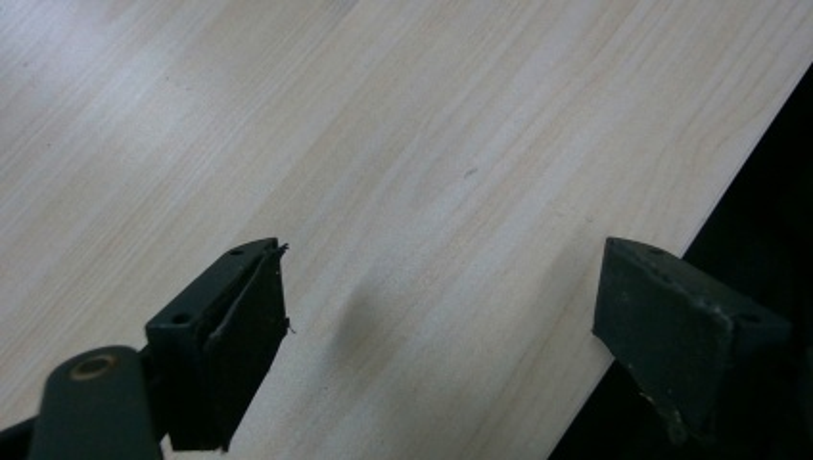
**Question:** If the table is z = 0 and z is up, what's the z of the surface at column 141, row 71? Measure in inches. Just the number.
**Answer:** 0.0

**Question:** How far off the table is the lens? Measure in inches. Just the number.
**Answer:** 4.7

